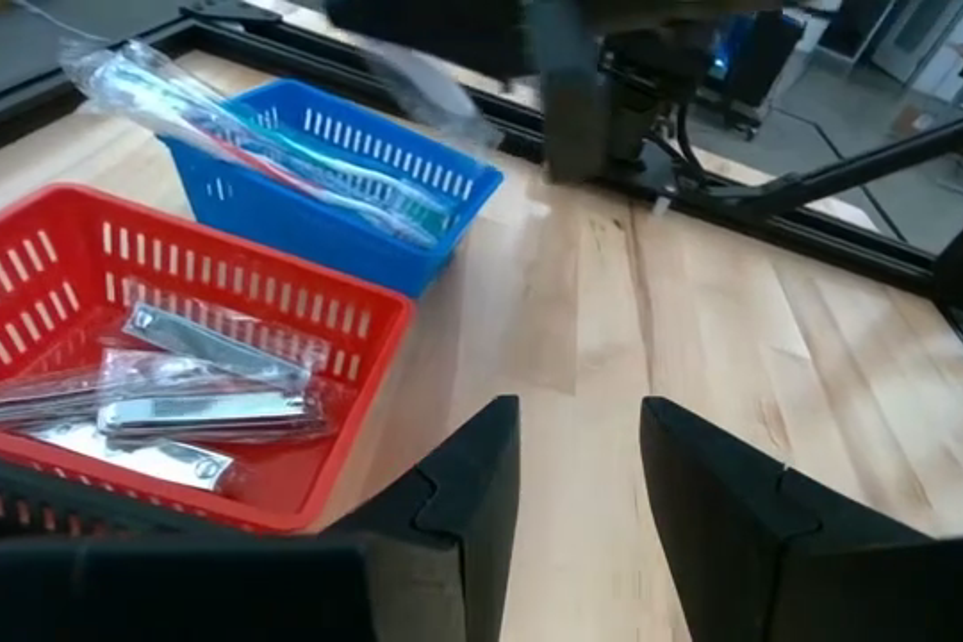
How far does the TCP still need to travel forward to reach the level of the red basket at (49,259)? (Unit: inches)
4.9in
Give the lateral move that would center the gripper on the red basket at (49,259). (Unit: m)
left by 0.202m
